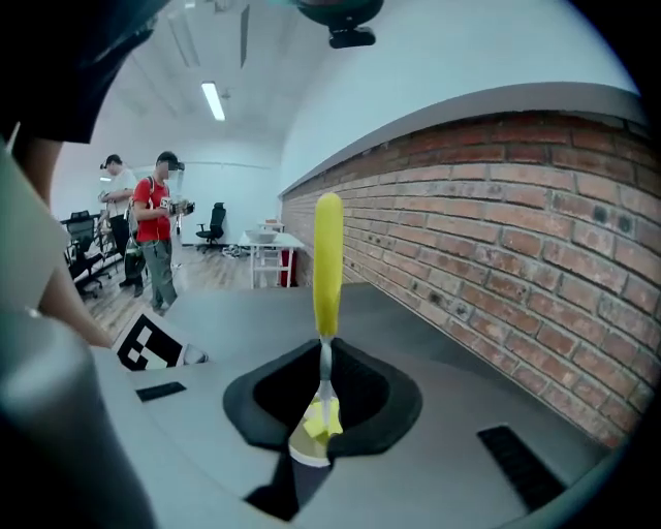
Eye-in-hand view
how far the surface at x=242, y=198 from the surface at x=207, y=211
Give it in feet.
Answer: 3.0 feet
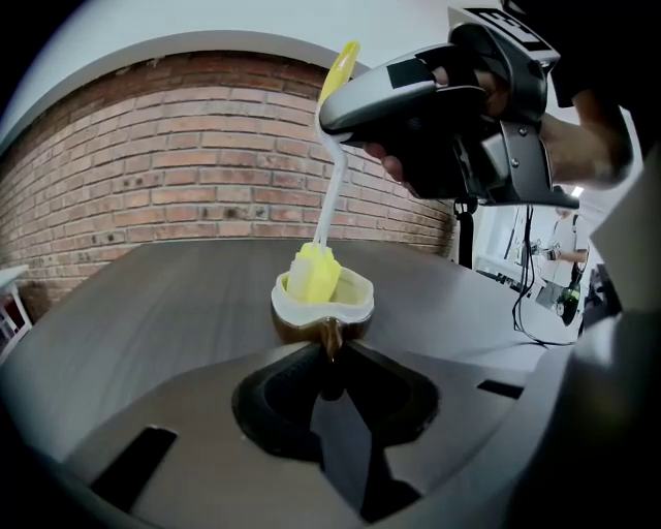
how far the surface at x=290, y=246 from the surface at x=284, y=198
Give it in feet.
Answer: 0.6 feet
